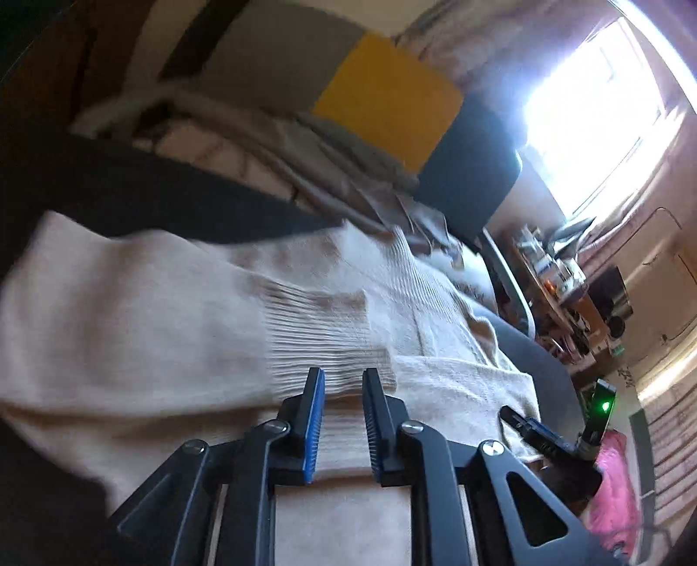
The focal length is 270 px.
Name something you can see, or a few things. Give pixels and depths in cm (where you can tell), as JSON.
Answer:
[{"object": "ribbed cuff", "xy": [323, 331], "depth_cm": 20.0}, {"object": "sweater", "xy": [131, 327]}]

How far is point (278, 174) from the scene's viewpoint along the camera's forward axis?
47.9 cm

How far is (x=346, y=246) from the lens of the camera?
306 mm

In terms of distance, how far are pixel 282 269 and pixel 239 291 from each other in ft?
0.198

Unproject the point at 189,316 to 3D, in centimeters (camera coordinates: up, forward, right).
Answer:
(-0.8, 14.9, -9.6)

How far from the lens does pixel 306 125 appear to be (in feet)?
1.824

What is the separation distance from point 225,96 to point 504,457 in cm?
82.7

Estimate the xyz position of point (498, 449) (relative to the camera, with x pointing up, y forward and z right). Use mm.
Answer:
(-46, 65, 49)

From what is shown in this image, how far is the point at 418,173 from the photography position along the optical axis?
73.5 cm

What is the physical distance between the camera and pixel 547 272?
40.20 inches

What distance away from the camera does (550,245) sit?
114.5cm

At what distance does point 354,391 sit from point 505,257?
1.350 metres

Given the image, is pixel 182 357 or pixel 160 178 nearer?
pixel 182 357

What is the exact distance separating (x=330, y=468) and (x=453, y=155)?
0.881m

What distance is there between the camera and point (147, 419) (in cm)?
10.5

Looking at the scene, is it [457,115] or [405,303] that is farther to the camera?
[457,115]

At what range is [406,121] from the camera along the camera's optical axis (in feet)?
2.070

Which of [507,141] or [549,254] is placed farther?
[549,254]
